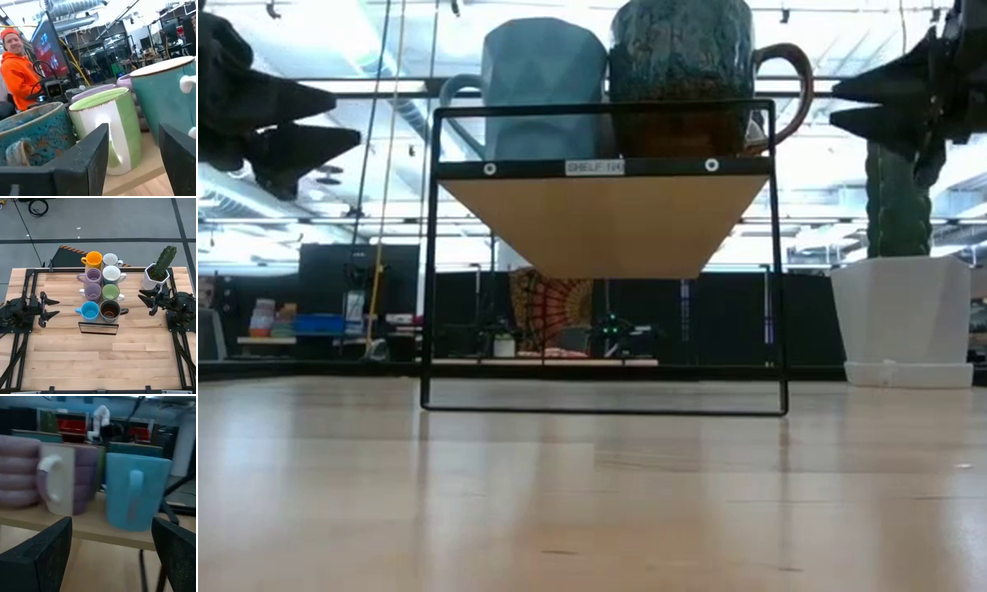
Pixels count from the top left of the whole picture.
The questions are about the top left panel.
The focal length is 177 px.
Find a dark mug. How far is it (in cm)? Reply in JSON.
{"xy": [27, 135], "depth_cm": 18.1}
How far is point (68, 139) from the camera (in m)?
0.215
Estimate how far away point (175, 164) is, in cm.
8.3
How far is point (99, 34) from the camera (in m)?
4.882
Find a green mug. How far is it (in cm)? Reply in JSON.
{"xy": [104, 109], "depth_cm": 20.6}
